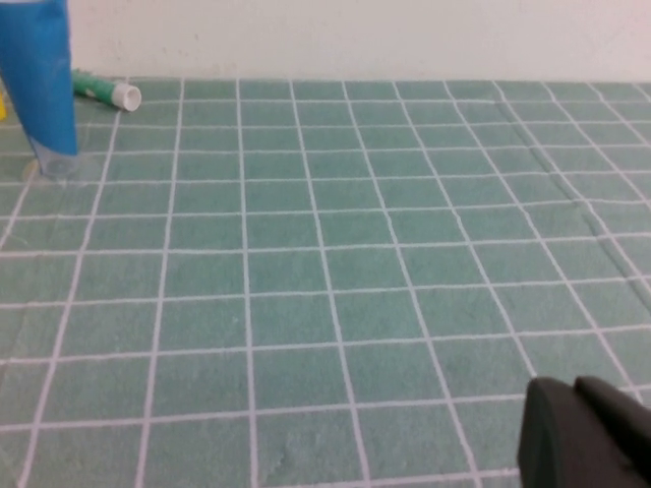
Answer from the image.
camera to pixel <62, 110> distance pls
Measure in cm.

I'd estimate 40.7 cm.

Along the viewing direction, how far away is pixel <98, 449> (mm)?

Looks like 277 mm.

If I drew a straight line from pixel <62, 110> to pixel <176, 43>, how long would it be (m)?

0.186 m or so.

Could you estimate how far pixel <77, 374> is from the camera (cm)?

Its depth is about 30.8 cm.

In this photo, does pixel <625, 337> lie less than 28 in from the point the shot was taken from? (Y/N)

Y

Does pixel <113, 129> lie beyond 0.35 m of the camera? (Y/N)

Y

